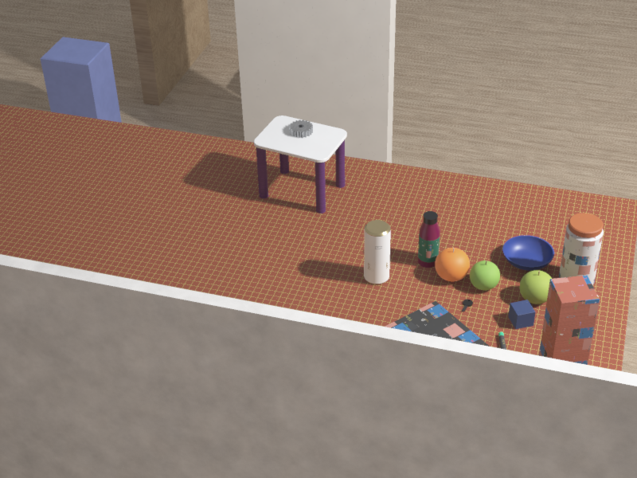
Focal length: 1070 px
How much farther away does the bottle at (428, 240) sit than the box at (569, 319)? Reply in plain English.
Just about 0.33 metres.
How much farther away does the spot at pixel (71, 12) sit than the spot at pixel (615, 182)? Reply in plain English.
Just about 1.13 metres.
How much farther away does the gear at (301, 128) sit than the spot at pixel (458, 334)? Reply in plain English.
Just about 0.33 metres.
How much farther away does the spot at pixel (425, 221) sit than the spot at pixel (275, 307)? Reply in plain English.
Just about 0.82 metres.
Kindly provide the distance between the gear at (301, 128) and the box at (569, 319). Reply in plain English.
Roughly 0.81 metres in a straight line.
